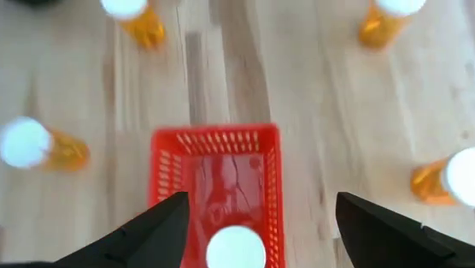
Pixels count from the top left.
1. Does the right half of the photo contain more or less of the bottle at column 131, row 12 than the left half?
less
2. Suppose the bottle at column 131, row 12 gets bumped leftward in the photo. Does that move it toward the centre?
no
